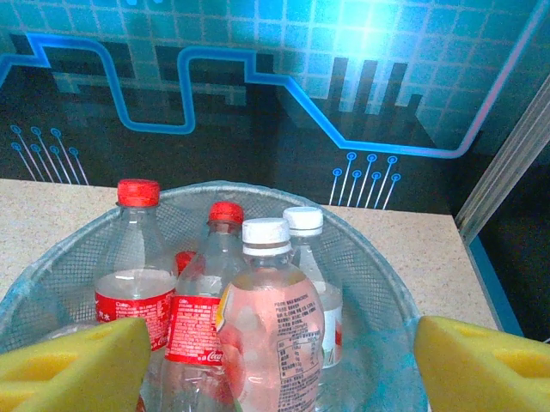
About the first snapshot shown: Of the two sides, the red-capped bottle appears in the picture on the left.
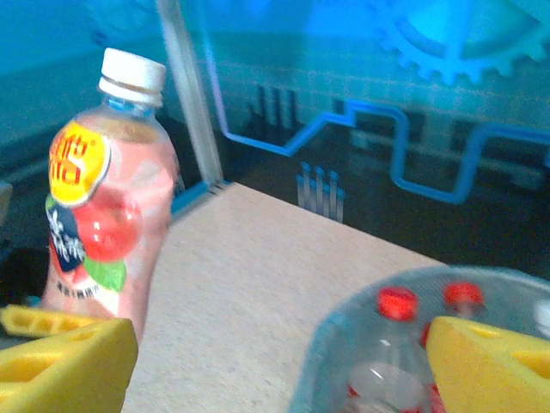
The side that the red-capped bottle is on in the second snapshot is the right.
